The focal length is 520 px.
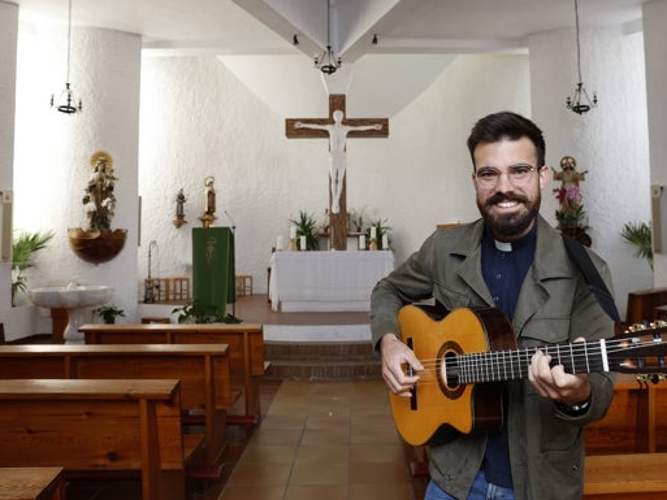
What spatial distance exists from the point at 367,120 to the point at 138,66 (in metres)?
3.57

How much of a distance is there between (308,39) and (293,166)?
3757mm

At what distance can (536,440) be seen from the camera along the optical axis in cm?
109

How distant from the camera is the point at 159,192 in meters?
10.4

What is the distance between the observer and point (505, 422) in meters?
1.17

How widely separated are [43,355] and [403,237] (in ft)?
28.0

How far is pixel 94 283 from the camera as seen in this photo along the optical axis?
7.82m

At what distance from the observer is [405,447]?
3349 millimetres

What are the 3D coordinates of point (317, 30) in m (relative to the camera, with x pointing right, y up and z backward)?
(-0.22, 3.19, -7.65)

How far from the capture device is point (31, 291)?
6.57 m

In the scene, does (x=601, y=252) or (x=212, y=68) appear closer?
(x=601, y=252)

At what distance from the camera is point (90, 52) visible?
25.4ft

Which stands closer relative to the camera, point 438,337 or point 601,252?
point 438,337

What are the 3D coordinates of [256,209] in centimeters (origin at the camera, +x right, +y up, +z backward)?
(-156, 82, -1084)

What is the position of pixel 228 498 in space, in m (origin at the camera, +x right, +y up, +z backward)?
(-0.55, -1.30, -2.78)

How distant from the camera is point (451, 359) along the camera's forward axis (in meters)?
1.22

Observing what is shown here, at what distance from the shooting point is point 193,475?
2889 millimetres

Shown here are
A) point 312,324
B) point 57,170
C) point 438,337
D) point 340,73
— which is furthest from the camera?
point 340,73

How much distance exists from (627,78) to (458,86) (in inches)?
136

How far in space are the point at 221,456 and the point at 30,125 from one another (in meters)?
6.54

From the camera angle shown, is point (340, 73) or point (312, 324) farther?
point (340, 73)

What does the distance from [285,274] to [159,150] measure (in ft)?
15.0

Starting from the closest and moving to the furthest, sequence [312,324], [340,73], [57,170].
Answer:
[312,324] → [57,170] → [340,73]
